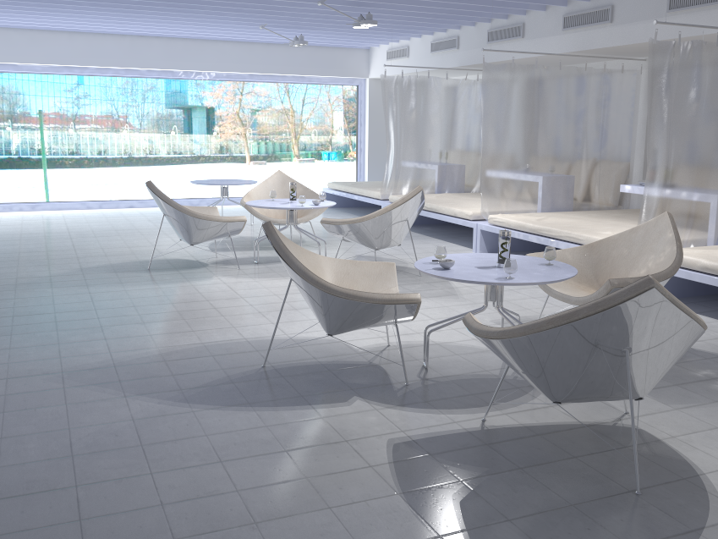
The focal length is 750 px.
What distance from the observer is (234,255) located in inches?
282

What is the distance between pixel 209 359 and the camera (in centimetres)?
402

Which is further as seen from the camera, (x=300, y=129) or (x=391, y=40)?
(x=300, y=129)

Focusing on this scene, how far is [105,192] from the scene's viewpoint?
12453 mm

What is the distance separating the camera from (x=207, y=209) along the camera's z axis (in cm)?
702

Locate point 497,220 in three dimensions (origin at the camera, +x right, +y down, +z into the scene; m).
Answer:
(1.32, -0.47, 7.13)

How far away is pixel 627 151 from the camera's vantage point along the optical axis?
8030mm

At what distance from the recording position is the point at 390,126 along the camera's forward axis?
930cm

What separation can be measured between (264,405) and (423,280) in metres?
2.96

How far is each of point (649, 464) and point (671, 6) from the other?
4793 millimetres

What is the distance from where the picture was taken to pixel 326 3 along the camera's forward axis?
299 inches

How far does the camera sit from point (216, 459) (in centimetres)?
282

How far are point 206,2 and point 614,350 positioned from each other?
6502mm

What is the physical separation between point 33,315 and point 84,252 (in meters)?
2.47

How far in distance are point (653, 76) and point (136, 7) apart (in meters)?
5.60

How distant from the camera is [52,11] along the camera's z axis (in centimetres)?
850

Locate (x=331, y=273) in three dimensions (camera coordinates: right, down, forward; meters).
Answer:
(-0.15, 0.02, 4.17)

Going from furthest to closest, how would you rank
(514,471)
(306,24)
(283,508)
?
1. (306,24)
2. (514,471)
3. (283,508)

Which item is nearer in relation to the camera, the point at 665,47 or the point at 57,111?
the point at 665,47

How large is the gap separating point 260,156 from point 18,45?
4.49m

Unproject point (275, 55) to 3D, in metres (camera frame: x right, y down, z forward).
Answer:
(-1.27, -3.25, 11.37)

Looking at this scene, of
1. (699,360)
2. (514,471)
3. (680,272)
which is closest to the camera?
(514,471)

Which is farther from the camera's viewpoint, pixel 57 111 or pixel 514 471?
pixel 57 111
